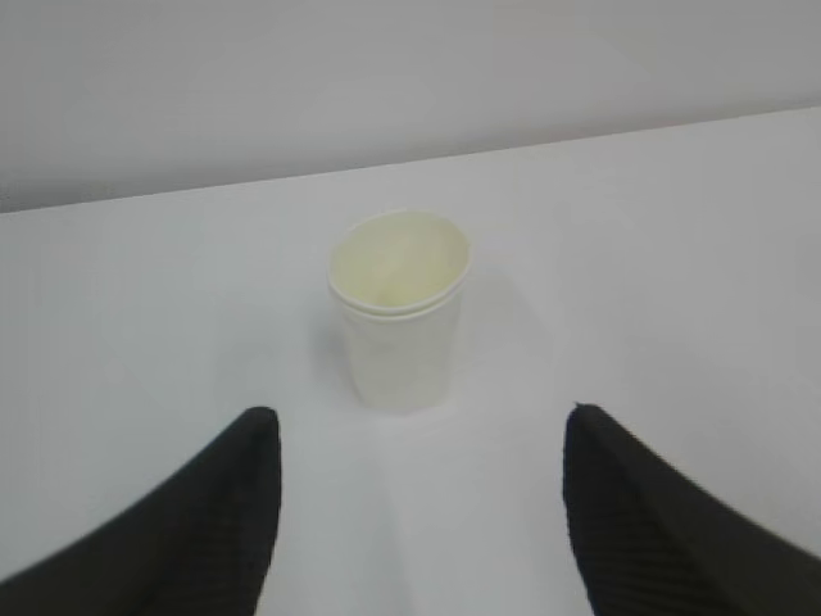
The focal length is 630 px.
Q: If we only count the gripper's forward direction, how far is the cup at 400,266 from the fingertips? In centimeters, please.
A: 21.4 centimeters.
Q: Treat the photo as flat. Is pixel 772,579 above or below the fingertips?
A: Below.
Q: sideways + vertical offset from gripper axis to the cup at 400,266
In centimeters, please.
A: 0.9 centimeters left; 3.3 centimeters down.
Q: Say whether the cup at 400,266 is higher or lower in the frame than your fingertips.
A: Higher.
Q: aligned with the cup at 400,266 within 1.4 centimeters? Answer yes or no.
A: No.
